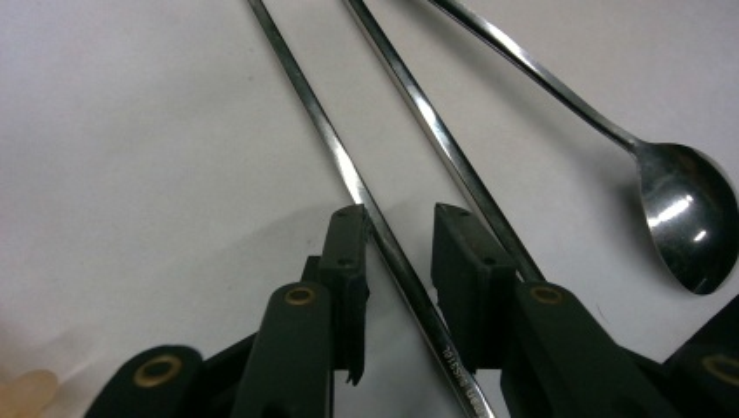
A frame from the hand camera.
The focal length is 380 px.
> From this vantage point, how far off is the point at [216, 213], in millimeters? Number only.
112
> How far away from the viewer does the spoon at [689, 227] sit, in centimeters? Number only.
11.6
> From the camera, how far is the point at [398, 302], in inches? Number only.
4.4
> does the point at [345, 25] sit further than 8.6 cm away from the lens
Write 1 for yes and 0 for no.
1
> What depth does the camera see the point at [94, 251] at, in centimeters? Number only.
10.7
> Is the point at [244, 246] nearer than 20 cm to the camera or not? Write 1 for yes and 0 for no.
1
